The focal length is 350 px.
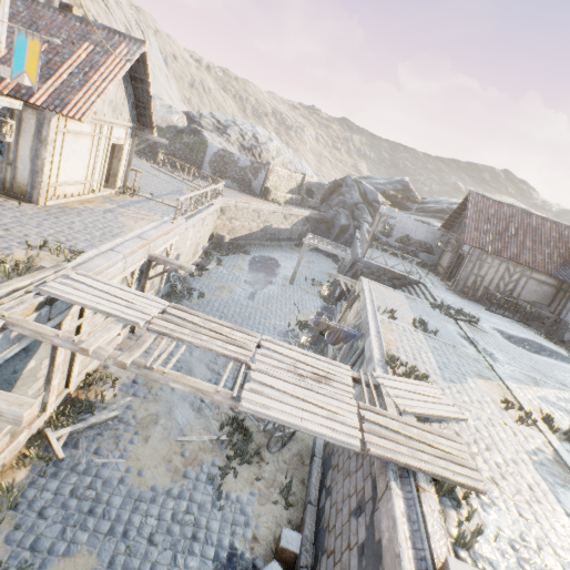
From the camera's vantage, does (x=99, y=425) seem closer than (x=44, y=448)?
No

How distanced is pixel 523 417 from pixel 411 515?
19.3 feet

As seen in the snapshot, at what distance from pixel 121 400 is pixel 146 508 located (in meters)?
3.06

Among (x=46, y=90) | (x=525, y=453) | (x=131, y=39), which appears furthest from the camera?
(x=131, y=39)

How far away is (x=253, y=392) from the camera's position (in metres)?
5.99

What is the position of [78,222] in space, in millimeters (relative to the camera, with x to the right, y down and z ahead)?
(-6461, -1997, 11146)

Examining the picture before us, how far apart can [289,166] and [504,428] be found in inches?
1545

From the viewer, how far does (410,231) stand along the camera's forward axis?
89.0 feet

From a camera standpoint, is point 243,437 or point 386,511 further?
point 243,437

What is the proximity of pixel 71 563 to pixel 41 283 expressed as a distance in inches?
191

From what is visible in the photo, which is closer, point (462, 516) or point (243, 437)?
point (462, 516)

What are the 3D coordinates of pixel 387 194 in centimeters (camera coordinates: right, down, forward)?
(1212, -1075, 4101)

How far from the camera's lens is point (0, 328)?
5.70 metres

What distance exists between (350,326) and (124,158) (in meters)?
12.4

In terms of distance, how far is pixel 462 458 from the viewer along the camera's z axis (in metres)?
6.23

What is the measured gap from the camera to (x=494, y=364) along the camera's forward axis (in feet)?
38.7

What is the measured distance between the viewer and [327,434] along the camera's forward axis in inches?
221

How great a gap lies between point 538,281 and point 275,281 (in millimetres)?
15532

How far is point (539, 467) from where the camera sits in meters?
7.26

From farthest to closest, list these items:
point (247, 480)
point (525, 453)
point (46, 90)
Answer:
point (46, 90), point (247, 480), point (525, 453)

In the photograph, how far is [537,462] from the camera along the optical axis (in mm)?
7378

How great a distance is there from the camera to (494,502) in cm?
589

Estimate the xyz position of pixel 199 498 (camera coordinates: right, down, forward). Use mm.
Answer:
(-1835, 4557, 7935)
